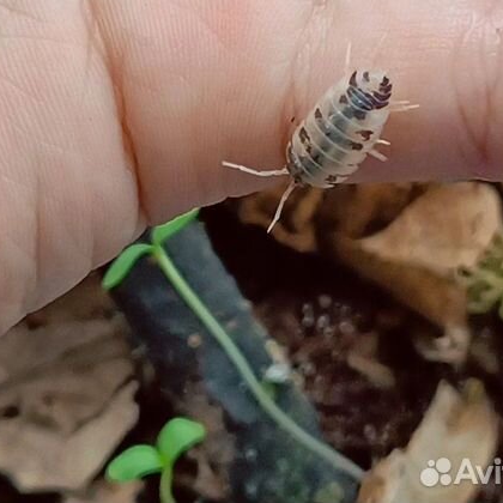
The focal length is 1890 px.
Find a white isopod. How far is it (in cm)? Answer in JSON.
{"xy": [335, 135], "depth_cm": 17.8}
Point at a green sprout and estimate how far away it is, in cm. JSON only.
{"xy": [220, 337], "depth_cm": 21.7}
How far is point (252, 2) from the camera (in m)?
0.183
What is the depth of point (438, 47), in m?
0.180
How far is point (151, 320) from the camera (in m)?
0.221
